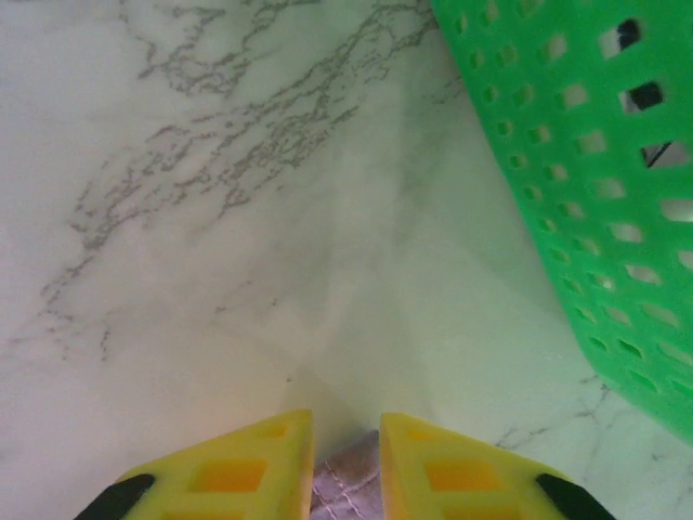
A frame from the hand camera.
deeper object, the spot at (339, 224) vs the spot at (527, 48) ... The spot at (339, 224).
the spot at (299, 86) distance to camera ... 10 cm.
the spot at (12, 350) distance to camera ... 9 cm.
depth of the spot at (30, 433) ... 9 cm.
